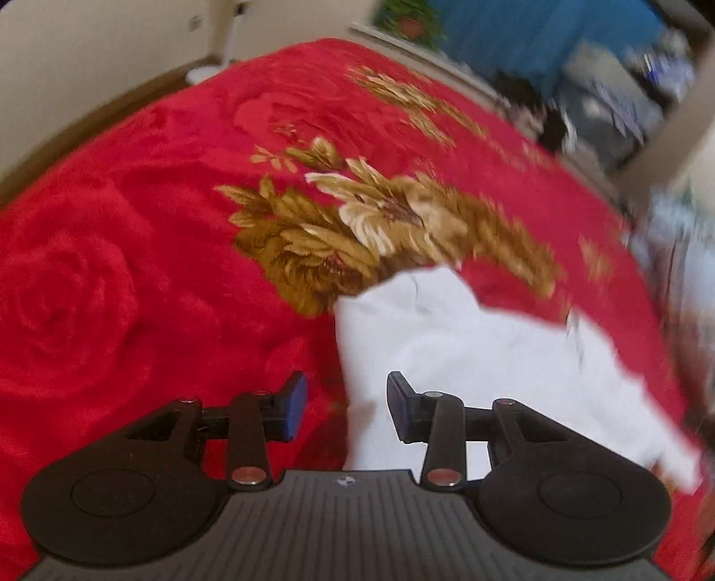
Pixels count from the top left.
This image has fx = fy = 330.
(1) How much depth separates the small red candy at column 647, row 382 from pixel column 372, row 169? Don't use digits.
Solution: no small red candy visible
